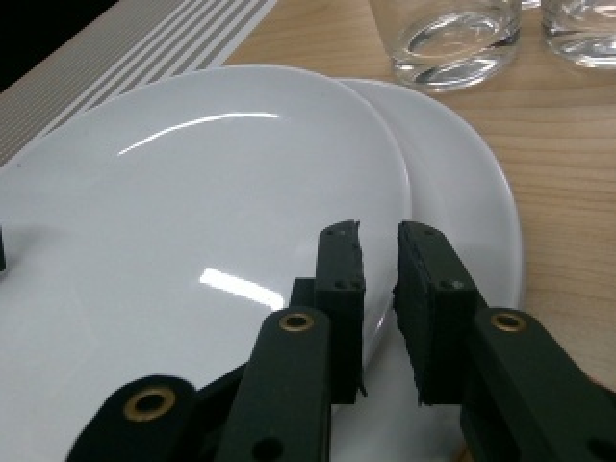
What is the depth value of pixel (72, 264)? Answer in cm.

19 centimeters

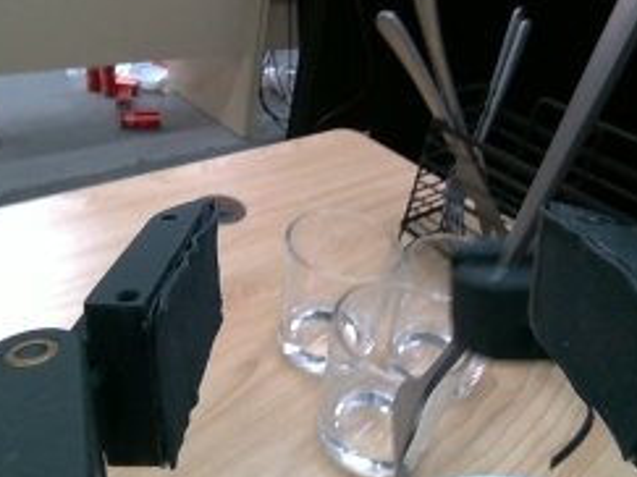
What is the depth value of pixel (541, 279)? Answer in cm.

10 centimeters

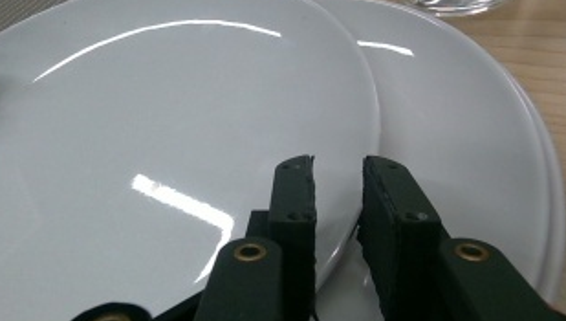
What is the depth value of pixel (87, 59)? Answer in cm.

21 centimeters

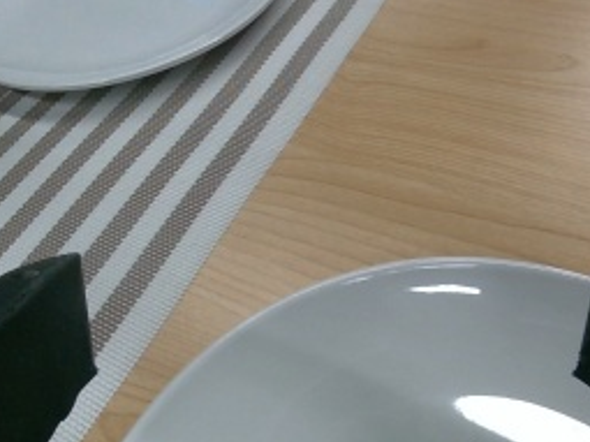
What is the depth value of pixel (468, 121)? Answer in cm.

22 centimeters

